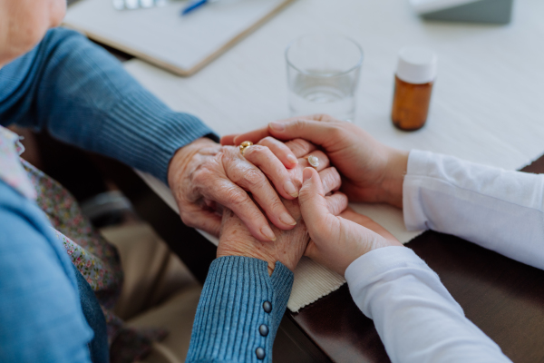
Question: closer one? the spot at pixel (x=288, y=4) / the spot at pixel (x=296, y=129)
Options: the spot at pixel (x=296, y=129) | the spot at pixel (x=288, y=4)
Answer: the spot at pixel (x=296, y=129)

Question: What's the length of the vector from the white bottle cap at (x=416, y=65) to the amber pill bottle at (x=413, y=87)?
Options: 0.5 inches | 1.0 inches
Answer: 1.0 inches

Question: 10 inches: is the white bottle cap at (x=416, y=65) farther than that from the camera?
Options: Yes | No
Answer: Yes

